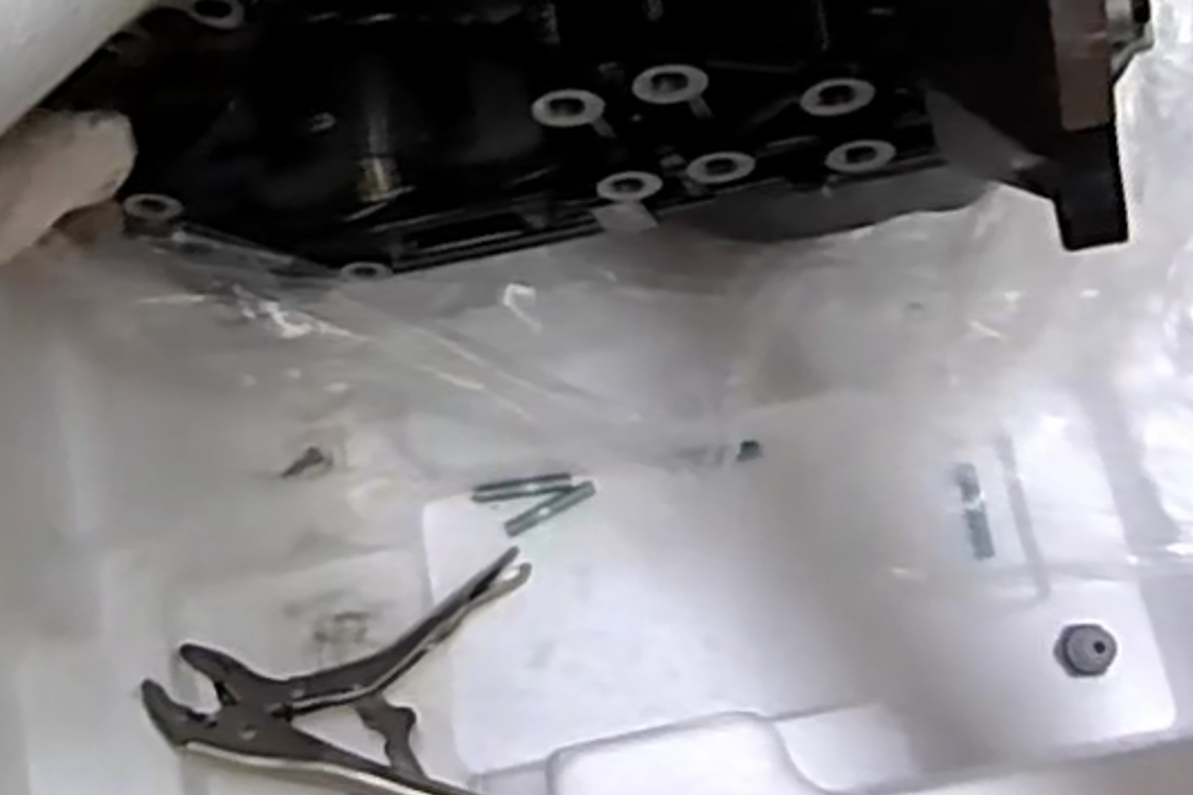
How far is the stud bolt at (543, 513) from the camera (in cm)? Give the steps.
Endpoints: (503, 529), (589, 481)
Actual span ≈ 4.5 cm
Span in the image = √((589 - 503)² + (529 - 481)²) = 98 px
Focal length ≈ 1400 px
Distance = focal length · actual span / span in the image = 1400 · 4.5 / 98 = 64.3 cm
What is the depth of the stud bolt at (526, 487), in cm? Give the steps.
Endpoints: (472, 499), (583, 483)
Actual span ≈ 5.2 cm
Span in the image = √((583 - 472)² + (499 - 483)²) = 112 px
Distance = focal length · actual span / span in the image = 1400 · 5.2 / 112 = 65.0 cm
